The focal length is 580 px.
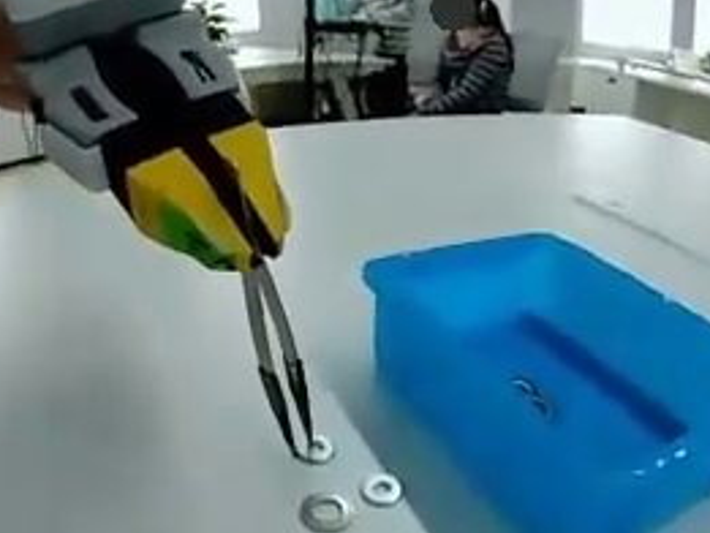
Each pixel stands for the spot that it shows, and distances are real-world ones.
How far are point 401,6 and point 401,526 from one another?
8.346 ft

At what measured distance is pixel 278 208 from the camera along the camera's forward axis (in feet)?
0.581

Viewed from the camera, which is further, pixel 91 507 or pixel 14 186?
pixel 14 186

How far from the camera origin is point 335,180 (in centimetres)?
59.0

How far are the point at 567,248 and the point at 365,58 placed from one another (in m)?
2.257

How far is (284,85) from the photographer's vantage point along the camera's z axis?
8.106ft

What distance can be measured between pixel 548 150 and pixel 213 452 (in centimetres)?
66.1

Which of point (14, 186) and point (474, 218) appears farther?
point (14, 186)

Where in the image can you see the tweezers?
(276, 360)

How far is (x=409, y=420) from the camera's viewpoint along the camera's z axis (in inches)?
9.56

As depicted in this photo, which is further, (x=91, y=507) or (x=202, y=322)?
(x=202, y=322)

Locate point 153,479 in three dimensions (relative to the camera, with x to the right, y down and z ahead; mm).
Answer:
(-80, 83, 206)

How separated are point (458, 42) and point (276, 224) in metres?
2.235

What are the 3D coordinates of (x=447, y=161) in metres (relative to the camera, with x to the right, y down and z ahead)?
(0.109, -0.126, 0.671)

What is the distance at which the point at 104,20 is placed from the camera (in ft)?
0.658

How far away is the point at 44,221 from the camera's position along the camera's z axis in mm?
501

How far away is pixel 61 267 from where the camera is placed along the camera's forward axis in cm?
39.6

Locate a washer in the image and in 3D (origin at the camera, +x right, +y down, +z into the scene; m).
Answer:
[314,450], at (-0.017, 0.074, 0.225)

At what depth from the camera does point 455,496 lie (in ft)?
0.661
